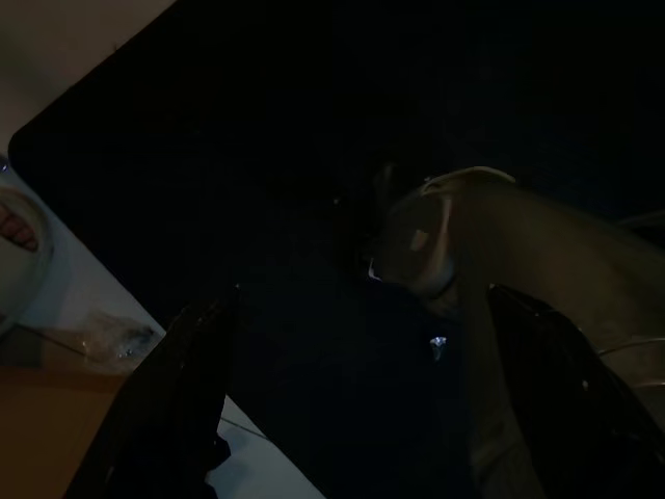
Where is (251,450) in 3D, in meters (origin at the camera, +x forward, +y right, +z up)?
(0.728, -0.143, -0.355)

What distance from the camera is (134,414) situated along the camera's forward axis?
6.5cm

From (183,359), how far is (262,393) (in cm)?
67.5

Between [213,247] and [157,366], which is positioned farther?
[213,247]

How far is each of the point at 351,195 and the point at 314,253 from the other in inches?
4.19

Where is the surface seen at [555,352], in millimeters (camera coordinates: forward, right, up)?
(78, 42, -20)

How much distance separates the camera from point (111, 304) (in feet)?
2.134

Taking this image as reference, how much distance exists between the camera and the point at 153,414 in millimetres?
65

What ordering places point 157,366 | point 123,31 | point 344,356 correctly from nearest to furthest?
point 157,366
point 123,31
point 344,356

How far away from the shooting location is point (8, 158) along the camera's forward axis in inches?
23.40

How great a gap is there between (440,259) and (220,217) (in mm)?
437

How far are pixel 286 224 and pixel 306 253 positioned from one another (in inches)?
2.17

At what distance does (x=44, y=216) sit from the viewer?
612mm

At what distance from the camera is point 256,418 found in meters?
0.713

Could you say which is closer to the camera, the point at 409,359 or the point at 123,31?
the point at 123,31

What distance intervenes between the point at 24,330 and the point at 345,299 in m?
0.511

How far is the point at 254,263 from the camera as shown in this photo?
65.3 cm

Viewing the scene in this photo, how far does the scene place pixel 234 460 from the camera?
0.731 m

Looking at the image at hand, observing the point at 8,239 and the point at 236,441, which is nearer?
the point at 8,239

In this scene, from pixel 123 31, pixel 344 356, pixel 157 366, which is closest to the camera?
pixel 157 366

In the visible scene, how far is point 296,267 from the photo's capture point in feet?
2.161

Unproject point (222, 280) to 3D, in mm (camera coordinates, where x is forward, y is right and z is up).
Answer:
(655, -173, -48)
